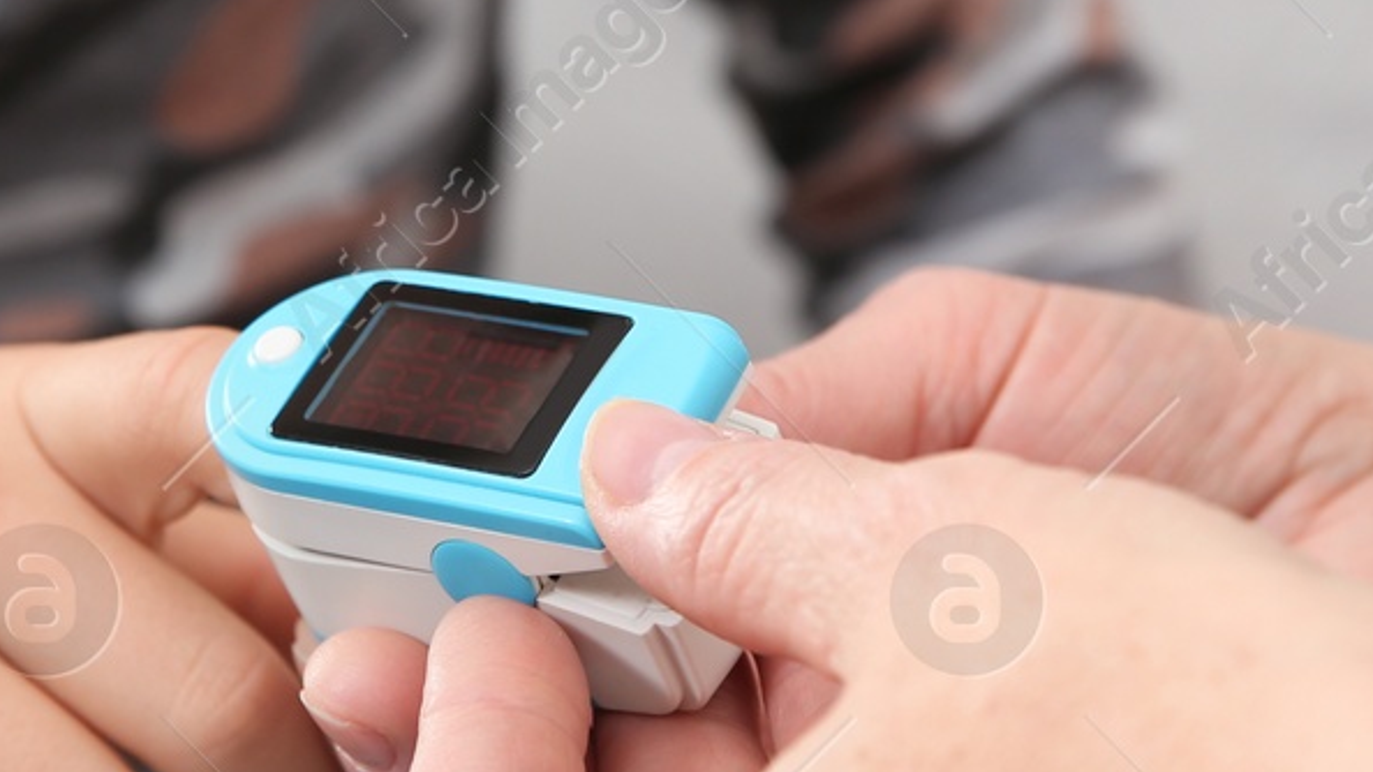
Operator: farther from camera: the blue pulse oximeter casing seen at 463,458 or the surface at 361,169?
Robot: Farther: the surface at 361,169
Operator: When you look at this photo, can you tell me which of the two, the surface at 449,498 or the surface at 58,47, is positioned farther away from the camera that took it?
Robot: The surface at 58,47 is farther.
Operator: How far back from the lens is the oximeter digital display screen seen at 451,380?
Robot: Depth: 35.3 cm.
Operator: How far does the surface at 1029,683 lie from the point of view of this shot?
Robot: 31.1 cm.
